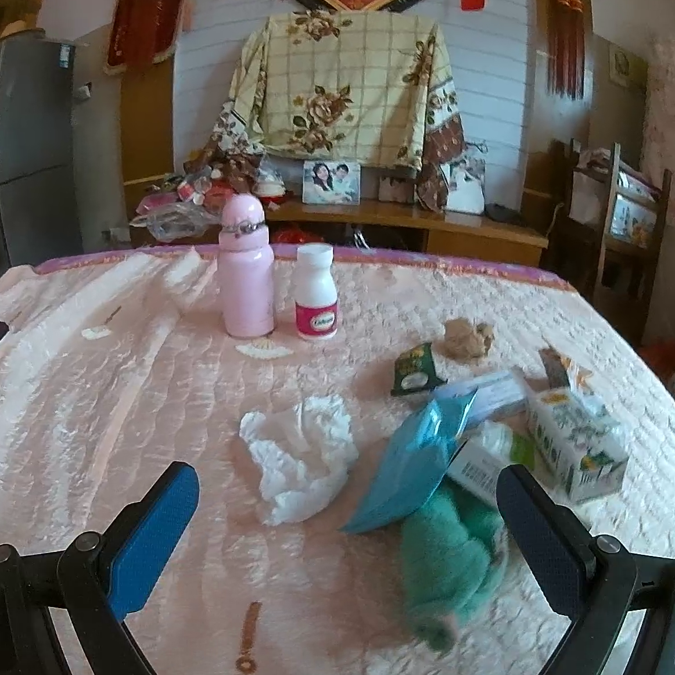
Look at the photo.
Rotate this picture by 180°. Which side is the crumpled white tissue on relative to the blue wrapper, right or left? -> right
Which of the pink bottle near x=246, y=270 or the blue wrapper would a wiper moving upward from the image's bottom border reach sooner? -> the blue wrapper
Which of the pink bottle near x=246, y=270 or the blue wrapper survives longer if the picture is cropped downward from its top? -> the blue wrapper
If we want the blue wrapper and the crumpled white tissue less likely to touch, which way should the crumpled white tissue be nudged sideways in the picture, right or left? -> left
Pulled directly away from the camera, would the blue wrapper lead the way ahead of the pink bottle near x=246, y=270? -> no
